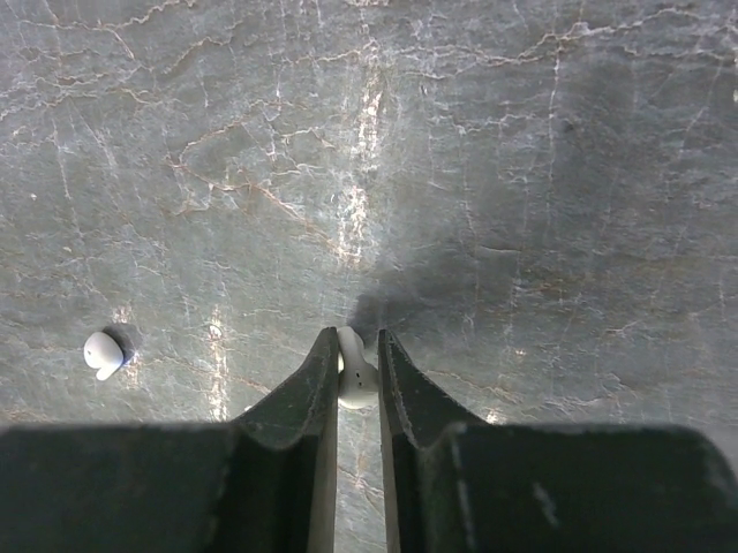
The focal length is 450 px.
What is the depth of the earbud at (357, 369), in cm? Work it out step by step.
Physical span ≈ 2.5 cm
Opposite edges: (357, 334), (358, 408)
Span in the image = √((358 − 357)² + (408 − 334)²) = 74 px
Distance from the camera = focal length × physical span ÷ span in the image = 450 × 2.5 ÷ 74 = 15.2 cm
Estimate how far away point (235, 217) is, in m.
0.16
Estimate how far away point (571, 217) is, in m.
0.12
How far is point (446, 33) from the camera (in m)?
0.11
